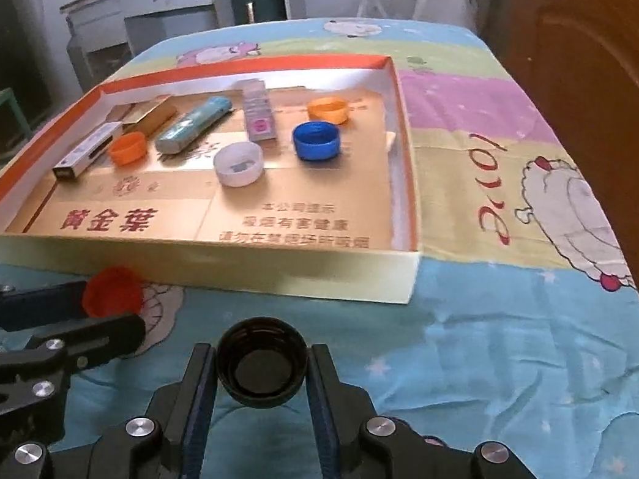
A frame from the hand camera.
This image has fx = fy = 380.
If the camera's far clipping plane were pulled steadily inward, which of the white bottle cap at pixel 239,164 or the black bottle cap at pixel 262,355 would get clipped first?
the white bottle cap

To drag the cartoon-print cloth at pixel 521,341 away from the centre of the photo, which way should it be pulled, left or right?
right

